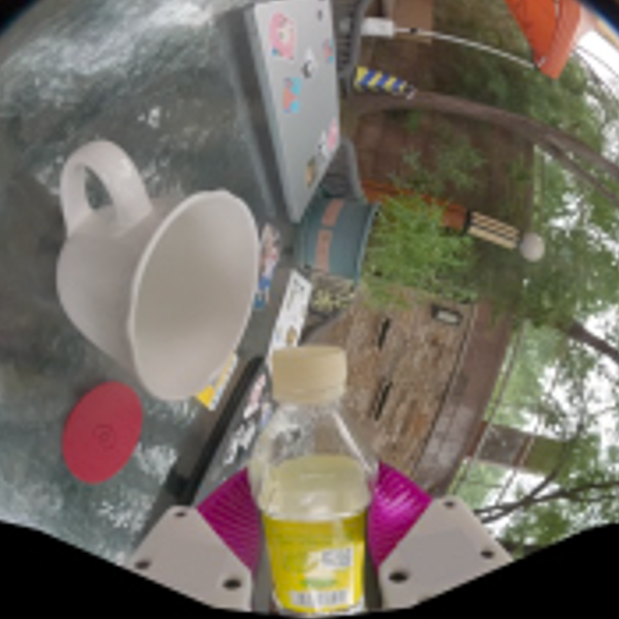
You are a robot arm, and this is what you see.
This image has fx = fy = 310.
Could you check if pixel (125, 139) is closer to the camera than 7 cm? No.
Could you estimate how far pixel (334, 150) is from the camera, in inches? Measured from the camera, pixel (334, 150) is 19.5 in away.
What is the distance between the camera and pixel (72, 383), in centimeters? Pixel (72, 383) appears at a camera distance of 15.8 cm.
